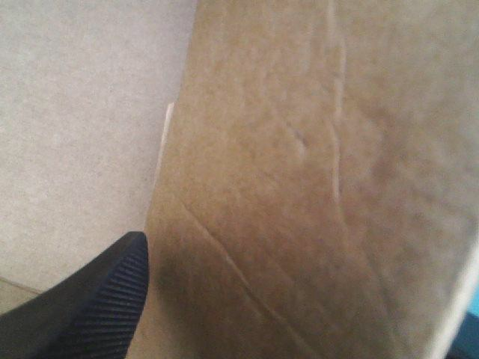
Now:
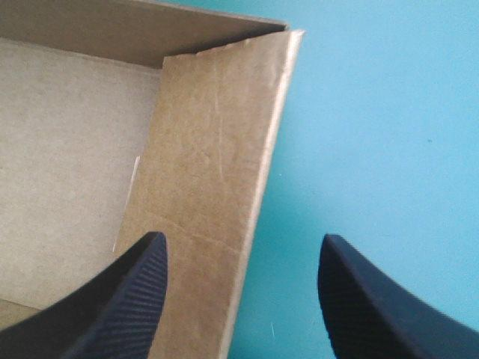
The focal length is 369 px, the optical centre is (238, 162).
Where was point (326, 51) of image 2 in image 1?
out of view
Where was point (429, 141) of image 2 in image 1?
out of view
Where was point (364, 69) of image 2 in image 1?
out of view
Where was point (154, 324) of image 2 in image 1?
on the gripper
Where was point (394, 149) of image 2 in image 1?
out of view
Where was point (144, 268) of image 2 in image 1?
on the gripper
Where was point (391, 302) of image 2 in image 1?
on the gripper
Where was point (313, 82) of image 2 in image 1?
out of view
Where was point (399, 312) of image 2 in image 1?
on the gripper
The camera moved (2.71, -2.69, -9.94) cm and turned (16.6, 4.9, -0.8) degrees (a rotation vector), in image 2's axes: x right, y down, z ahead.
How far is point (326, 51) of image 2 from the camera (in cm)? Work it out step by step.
In image 1: out of view, so can't triangulate
Estimated depth: about 24.8 cm
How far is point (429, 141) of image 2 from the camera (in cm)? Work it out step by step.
In image 1: out of view, so can't triangulate
Estimated depth: about 23.9 cm
